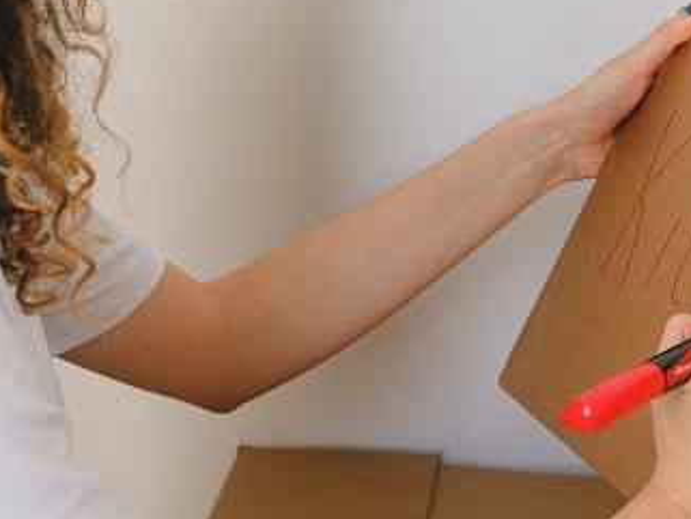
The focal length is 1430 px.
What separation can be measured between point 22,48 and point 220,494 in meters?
0.58

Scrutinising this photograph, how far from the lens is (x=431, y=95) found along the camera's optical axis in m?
1.00

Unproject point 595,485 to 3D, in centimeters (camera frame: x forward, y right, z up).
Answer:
(107, 19, -17)

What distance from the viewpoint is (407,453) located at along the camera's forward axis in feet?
3.71

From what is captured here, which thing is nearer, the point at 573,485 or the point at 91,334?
the point at 91,334

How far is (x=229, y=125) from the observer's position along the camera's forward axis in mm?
1056

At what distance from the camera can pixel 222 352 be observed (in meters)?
0.91

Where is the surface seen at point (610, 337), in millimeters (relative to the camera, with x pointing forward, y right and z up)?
(778, 145, -43)

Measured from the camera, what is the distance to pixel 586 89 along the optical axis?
84 cm

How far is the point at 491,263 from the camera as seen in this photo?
105cm

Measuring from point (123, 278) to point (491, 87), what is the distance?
0.99ft

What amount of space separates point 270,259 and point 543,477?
0.31 metres

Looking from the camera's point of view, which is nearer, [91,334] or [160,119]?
[91,334]

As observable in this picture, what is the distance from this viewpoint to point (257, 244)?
1.09 meters

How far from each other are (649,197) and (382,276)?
201mm

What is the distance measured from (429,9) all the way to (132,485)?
1.47 ft

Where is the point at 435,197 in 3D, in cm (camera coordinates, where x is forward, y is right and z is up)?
(90, 6, 4)

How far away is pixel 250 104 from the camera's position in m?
1.05

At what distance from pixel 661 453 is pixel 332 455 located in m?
0.52

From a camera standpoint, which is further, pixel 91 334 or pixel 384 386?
pixel 384 386

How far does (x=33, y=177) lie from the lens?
692 millimetres
